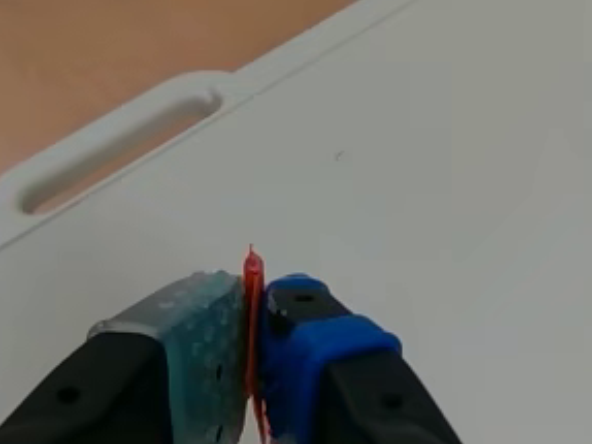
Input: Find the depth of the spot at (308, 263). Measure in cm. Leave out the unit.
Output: 33
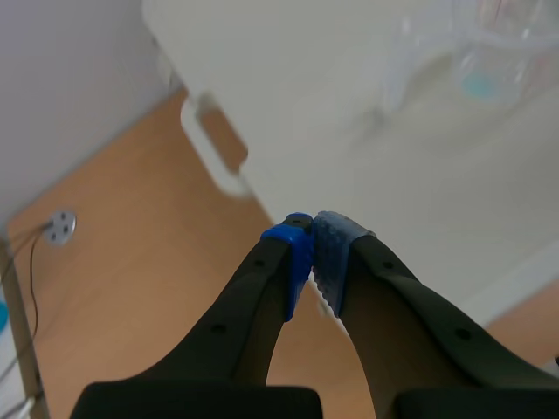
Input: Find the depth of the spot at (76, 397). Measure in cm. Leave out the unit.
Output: 54
